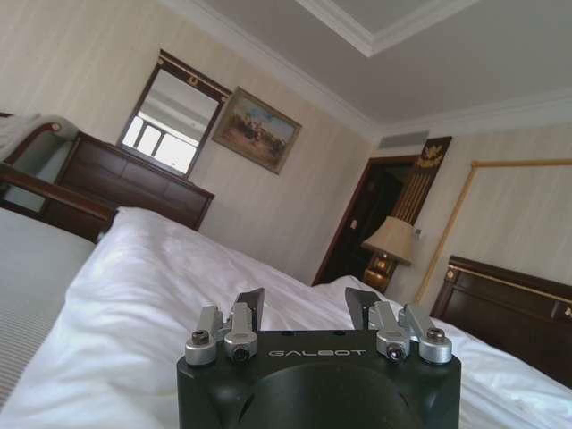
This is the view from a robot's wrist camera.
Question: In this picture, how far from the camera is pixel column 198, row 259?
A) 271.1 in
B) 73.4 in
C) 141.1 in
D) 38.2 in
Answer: D) 38.2 in

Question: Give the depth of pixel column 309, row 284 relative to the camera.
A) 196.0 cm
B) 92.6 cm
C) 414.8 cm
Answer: C) 414.8 cm

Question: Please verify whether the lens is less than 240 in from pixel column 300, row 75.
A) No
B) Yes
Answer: B) Yes

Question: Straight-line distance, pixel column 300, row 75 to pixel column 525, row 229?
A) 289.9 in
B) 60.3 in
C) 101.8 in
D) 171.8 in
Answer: C) 101.8 in

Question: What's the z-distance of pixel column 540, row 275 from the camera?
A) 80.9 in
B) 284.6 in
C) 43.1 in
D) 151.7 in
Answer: A) 80.9 in

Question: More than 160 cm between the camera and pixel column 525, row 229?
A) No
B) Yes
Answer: B) Yes

